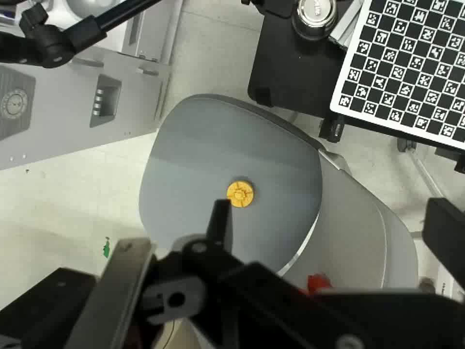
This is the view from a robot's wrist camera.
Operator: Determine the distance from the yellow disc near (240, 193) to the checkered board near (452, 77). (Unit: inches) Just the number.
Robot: 23.0
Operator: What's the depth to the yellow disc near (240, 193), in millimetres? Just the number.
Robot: 969
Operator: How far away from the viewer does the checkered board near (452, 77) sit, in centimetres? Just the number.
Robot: 55.7
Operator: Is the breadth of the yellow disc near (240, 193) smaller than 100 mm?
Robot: Yes.
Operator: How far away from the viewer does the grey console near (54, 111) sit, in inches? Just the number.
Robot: 31.4
